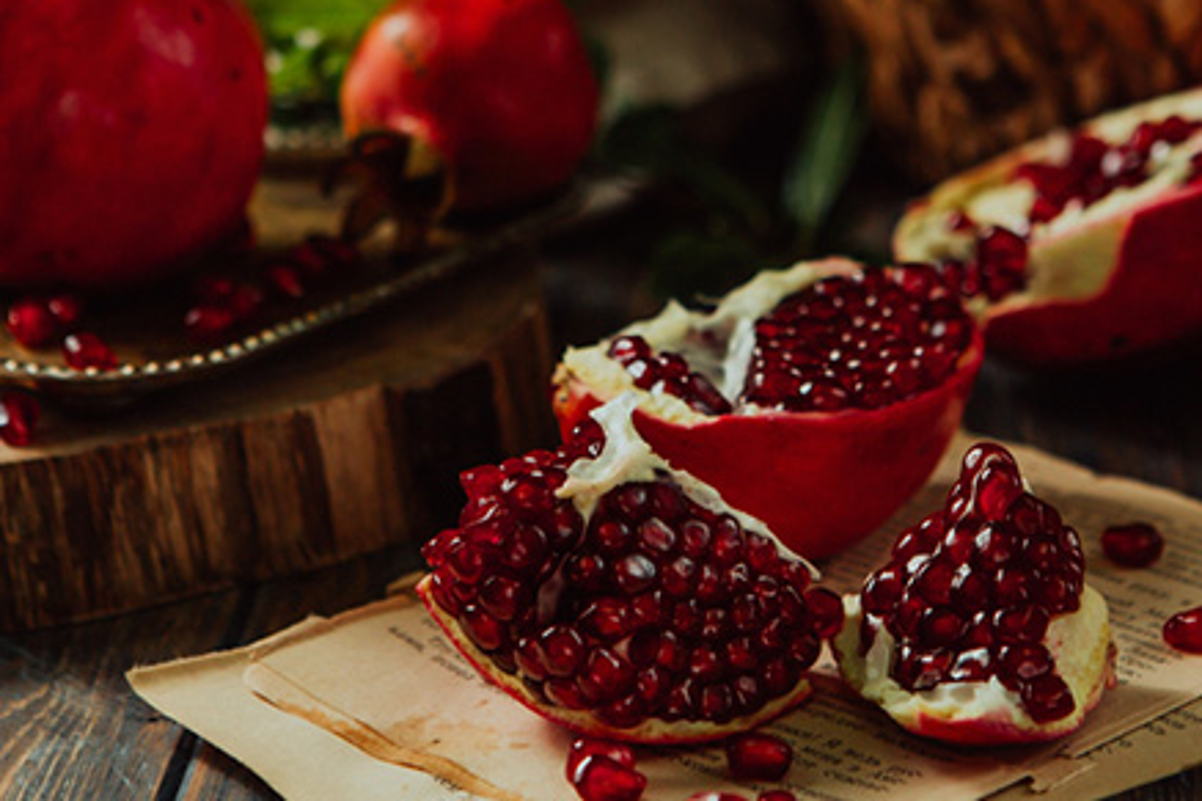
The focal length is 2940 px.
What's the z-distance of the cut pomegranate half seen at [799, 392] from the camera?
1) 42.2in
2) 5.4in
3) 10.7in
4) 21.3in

4

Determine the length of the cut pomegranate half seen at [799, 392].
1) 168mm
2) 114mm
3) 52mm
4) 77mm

4

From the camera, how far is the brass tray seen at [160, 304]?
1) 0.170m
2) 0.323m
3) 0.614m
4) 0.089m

3

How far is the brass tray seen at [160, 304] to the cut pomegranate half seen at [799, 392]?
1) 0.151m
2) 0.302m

1

